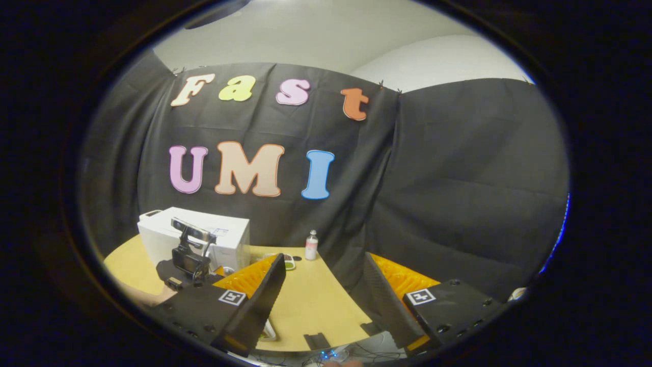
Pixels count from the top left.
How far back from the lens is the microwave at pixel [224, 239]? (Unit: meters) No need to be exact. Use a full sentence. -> The microwave at pixel [224, 239] has a depth from the camera of 0.44 m.
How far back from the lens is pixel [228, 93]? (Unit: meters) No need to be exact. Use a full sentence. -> Pixel [228, 93] has a depth from the camera of 0.73 m.
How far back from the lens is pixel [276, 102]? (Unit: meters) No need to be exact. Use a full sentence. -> Pixel [276, 102] has a depth from the camera of 0.84 m.
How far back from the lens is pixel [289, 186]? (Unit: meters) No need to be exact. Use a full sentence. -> Pixel [289, 186] has a depth from the camera of 0.91 m.
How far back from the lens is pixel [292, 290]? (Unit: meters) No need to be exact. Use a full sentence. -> Pixel [292, 290] has a depth from the camera of 0.54 m.
